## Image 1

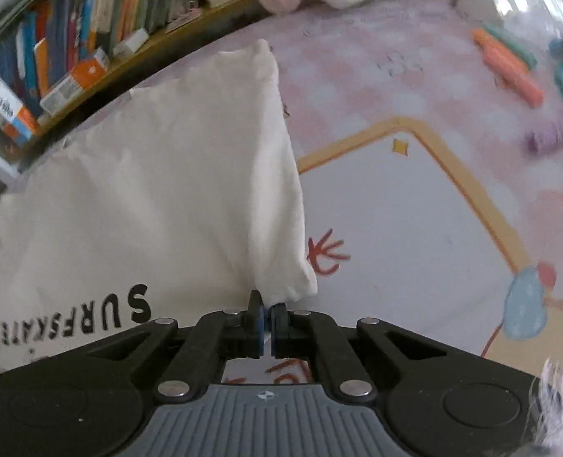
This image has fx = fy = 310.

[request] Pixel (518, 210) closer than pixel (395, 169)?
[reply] Yes.
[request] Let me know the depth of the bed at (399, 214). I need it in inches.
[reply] 8.2
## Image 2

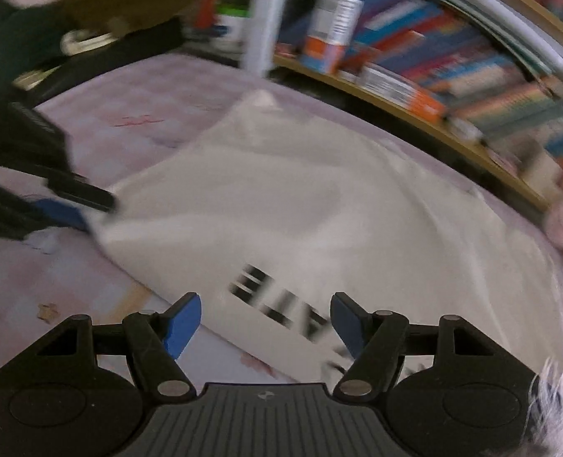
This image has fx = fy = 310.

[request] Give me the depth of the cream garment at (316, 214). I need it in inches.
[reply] 11.6
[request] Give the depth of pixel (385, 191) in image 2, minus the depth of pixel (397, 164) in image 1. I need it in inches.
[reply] 4.7
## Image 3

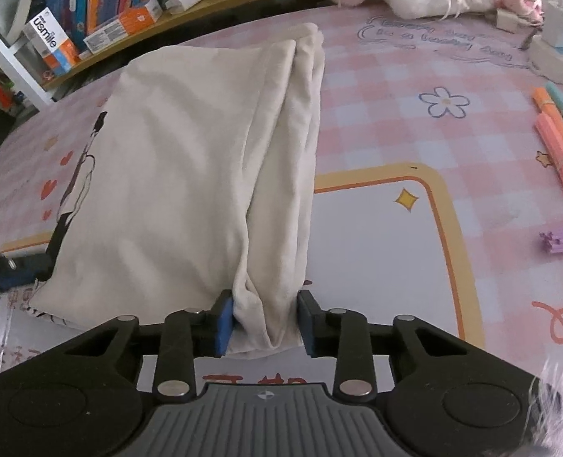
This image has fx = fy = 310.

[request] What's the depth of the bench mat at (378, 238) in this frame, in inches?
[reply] 7.0
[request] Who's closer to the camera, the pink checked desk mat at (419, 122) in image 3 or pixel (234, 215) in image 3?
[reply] pixel (234, 215) in image 3
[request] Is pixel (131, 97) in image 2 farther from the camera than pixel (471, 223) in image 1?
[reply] Yes.
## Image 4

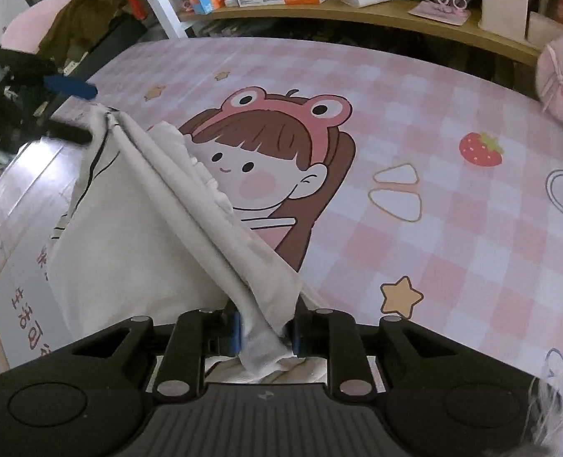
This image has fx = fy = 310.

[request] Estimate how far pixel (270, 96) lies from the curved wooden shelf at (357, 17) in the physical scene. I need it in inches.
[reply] 6.3
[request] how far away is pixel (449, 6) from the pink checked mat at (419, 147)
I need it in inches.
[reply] 8.7
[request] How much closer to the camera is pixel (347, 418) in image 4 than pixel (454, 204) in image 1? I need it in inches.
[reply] 5.8
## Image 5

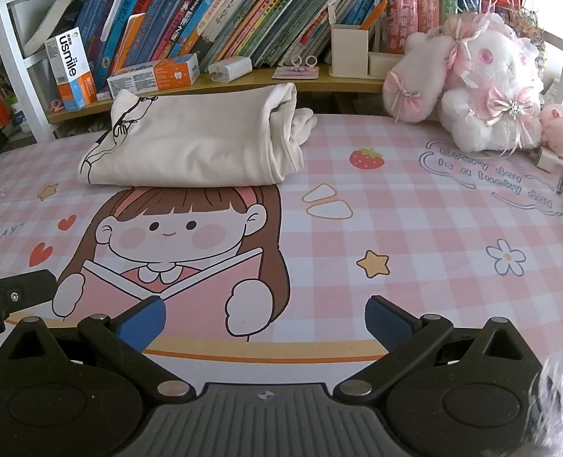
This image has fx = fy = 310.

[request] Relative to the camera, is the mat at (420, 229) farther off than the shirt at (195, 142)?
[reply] No.
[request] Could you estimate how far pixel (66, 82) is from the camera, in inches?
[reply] 14.9
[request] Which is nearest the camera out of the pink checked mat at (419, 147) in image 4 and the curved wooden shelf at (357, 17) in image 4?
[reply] pink checked mat
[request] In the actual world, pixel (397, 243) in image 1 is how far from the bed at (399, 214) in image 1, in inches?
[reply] 0.9
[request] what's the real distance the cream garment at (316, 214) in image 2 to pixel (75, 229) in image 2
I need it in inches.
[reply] 8.5
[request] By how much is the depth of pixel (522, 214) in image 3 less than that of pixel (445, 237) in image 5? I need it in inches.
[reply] 3.2
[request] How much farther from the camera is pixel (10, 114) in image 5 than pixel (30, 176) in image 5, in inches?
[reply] 3.3
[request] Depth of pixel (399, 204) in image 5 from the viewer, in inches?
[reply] 10.6
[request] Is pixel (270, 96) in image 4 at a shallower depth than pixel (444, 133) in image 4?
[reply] No.
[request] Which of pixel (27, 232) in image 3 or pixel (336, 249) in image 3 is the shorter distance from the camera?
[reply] pixel (336, 249) in image 3
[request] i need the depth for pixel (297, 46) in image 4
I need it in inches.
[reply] 13.6
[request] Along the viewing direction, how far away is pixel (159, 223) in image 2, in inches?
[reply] 9.5
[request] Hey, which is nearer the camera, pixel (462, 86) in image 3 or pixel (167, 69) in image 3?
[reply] pixel (462, 86) in image 3
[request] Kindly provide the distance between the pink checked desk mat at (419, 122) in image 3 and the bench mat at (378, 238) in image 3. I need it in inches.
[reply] 4.1
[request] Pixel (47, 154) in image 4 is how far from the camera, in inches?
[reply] 15.9
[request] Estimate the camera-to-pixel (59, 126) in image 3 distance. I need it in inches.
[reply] 15.7
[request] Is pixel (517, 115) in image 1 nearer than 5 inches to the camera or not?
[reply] No.
